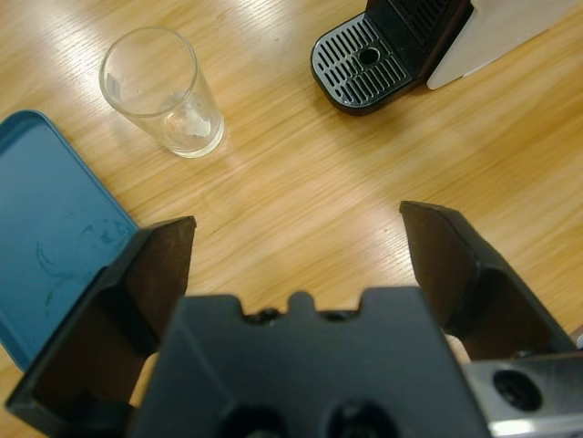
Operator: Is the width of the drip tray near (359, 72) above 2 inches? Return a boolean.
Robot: True
